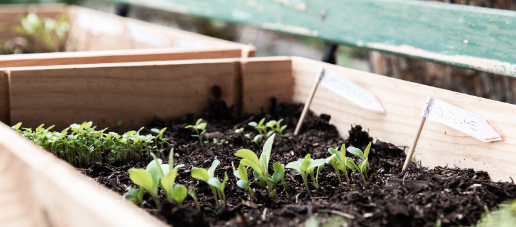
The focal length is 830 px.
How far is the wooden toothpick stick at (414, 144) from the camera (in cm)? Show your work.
Opposite edges: (423, 117), (404, 172)
Real span ~ 4.7 cm
Apparent span = sqrt((423 - 404)**2 + (172 - 117)**2) = 58 px
Depth = focal length * real span / apparent span = 830 * 4.7 / 58 = 67.3 cm
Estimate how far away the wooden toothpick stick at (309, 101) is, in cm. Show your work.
Opposite edges: (323, 68), (294, 134)
Real span ~ 6.8 cm
Apparent span = sqrt((323 - 294)**2 + (134 - 68)**2) = 72 px
Depth = focal length * real span / apparent span = 830 * 6.8 / 72 = 78.4 cm
